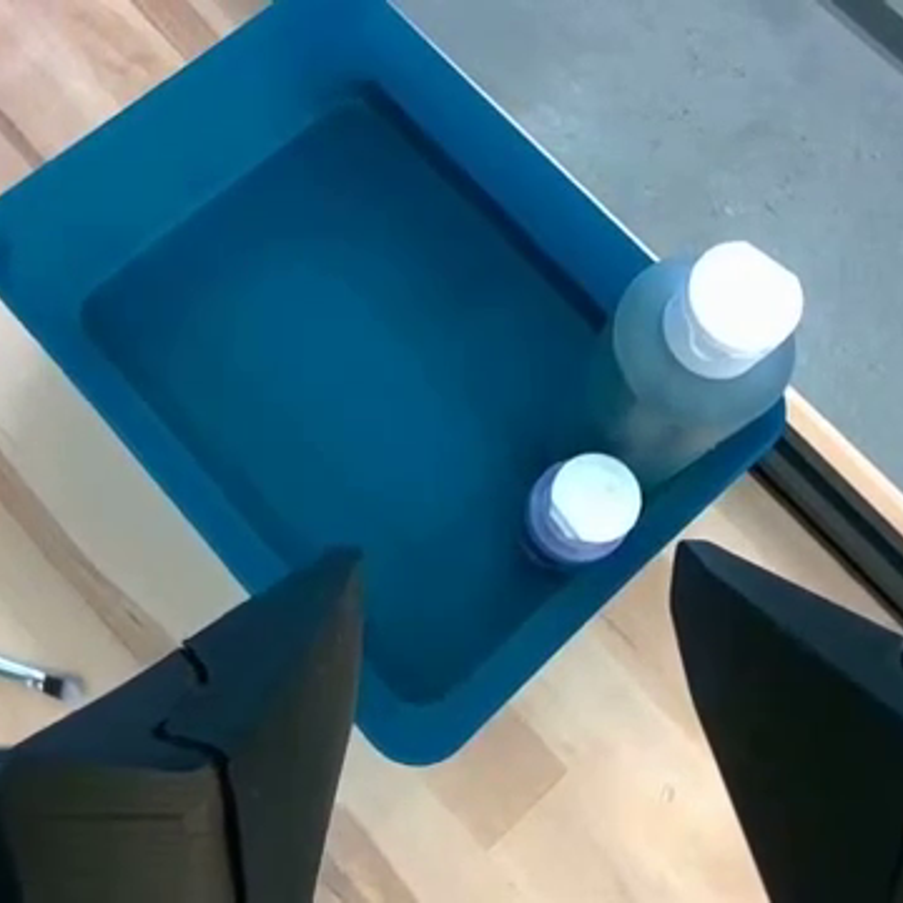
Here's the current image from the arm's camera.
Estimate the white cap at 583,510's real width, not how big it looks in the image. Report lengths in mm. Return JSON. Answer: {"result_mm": 27}
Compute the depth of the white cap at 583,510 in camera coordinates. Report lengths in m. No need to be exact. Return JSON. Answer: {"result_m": 0.24}
